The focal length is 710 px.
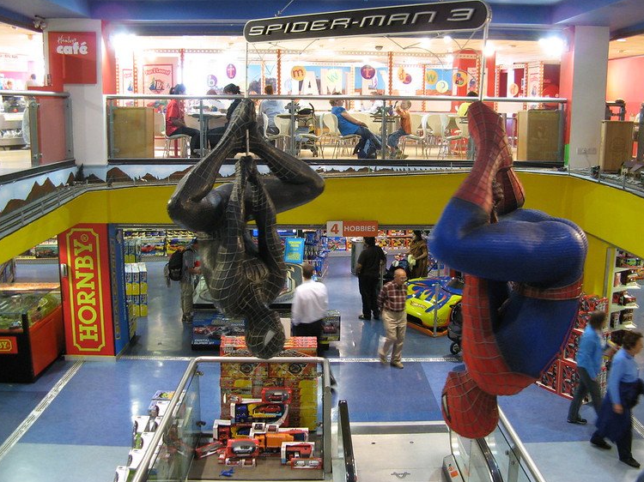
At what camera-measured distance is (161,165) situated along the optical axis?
32.6ft

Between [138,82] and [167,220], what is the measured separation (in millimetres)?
7774

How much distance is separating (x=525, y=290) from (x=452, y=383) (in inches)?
24.1

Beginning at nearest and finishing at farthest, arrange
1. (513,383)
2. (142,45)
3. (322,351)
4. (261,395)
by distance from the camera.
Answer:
(513,383), (261,395), (322,351), (142,45)

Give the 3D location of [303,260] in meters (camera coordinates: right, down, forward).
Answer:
(-0.38, 0.40, 14.64)

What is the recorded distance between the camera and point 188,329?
40.7 ft

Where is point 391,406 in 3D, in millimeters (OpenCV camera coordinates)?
(894, 2149, 9257)

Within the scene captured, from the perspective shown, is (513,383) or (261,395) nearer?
(513,383)

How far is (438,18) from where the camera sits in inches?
123

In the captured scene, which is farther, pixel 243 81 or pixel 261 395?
pixel 243 81

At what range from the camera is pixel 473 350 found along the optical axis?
271 centimetres

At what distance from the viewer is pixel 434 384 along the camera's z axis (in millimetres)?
10047

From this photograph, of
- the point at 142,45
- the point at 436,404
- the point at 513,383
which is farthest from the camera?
the point at 142,45

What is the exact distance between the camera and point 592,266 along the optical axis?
34.3 ft

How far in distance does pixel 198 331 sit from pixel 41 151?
3.80 meters

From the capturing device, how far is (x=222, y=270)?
3148 millimetres

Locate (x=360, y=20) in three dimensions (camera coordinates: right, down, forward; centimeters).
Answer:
(18, -102, 329)

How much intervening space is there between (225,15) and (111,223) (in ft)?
15.1

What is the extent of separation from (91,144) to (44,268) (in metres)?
7.87

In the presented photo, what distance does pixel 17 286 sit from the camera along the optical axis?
12.5 metres

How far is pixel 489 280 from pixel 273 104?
7685 millimetres

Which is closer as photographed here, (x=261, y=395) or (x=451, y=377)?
(x=451, y=377)

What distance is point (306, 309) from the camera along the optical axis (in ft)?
30.3
